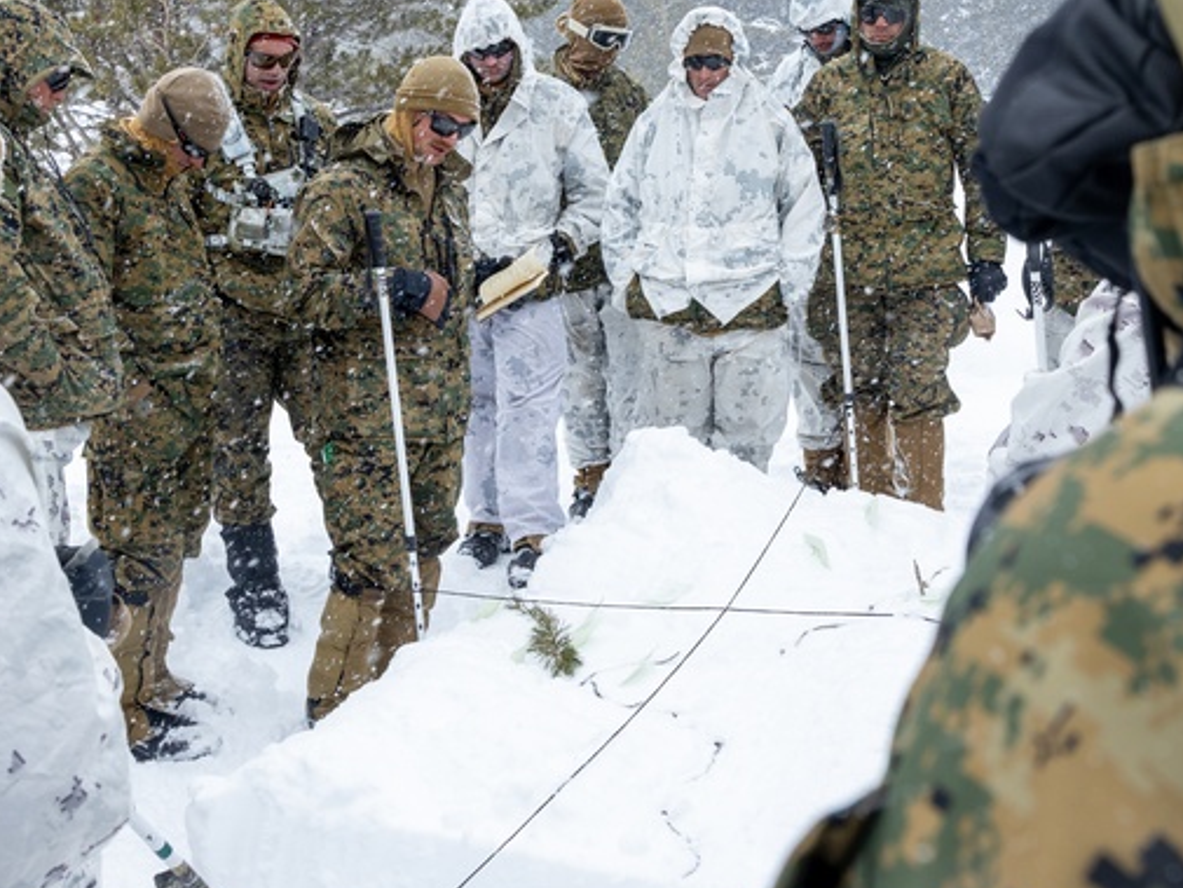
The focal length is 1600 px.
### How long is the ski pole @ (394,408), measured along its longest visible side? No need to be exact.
1.1 meters

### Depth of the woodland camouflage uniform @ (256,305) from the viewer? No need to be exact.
4.7 meters

